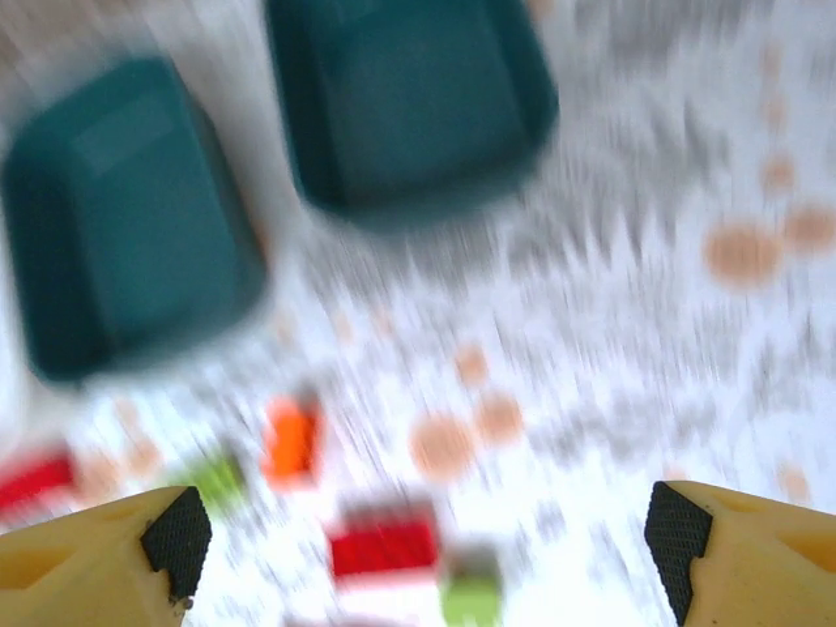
Looking at the image, does the floral-print table cover located at (x=622, y=332) sit to the right of the end effector? Reply YES or NO.
YES.
Looking at the image, does the small lime green plastic brick located at (x=472, y=600) sit to the right of the end effector? Reply YES or NO.
YES.
I want to know how far the floral-print table cover located at (x=622, y=332) is from the camera.
0.311 m.
How far forward is the small lime green plastic brick located at (x=472, y=600), measured from the fingertips along where the gripper points?
0.118 m.
